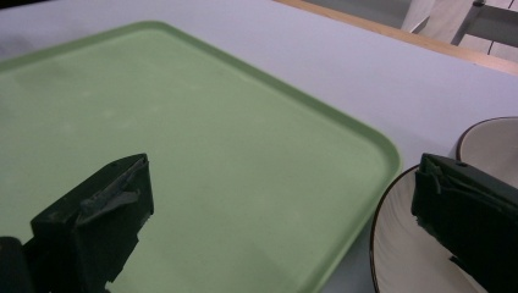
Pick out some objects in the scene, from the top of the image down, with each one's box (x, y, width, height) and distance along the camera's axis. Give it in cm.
- gray chair: [451, 0, 67, 48], 122.1 cm
- green tray: [0, 22, 401, 271], 19.5 cm
- white bowl: [457, 117, 61, 71], 14.9 cm
- white bowl: [370, 167, 116, 126], 15.0 cm

